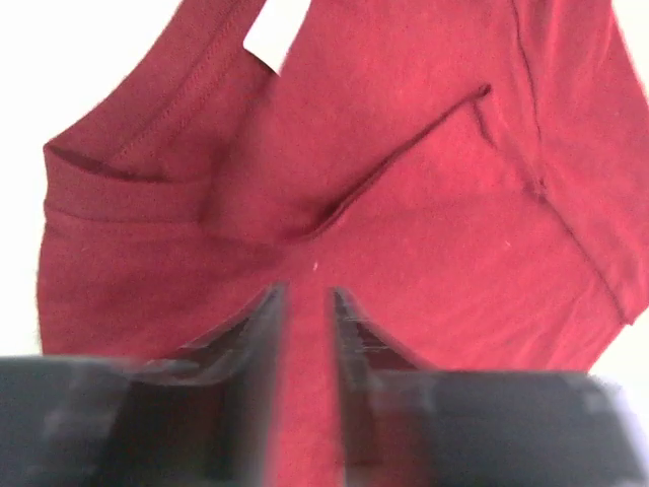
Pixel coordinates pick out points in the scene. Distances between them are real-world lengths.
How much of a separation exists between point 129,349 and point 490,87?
0.784ft

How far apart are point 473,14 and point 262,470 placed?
221 millimetres

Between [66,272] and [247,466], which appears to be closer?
[247,466]

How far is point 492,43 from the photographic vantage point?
0.213 meters

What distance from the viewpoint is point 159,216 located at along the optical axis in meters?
0.168

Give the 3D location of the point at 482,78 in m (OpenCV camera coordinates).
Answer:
(0.089, -0.094, 0.220)

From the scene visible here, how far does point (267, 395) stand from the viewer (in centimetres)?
11.5

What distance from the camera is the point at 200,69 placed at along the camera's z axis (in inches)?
5.95

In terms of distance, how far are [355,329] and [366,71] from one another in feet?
0.439

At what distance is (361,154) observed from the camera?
204mm

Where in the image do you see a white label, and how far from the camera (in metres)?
[276, 30], 0.155 metres

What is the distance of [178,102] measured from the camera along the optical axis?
0.502 feet

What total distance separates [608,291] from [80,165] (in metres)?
0.512

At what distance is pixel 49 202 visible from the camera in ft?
0.483

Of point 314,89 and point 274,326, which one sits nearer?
point 274,326

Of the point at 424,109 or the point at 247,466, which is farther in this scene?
the point at 424,109

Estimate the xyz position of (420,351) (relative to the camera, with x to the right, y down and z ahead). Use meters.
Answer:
(0.076, 0.082, 0.310)

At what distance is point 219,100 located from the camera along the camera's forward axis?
15.9 cm
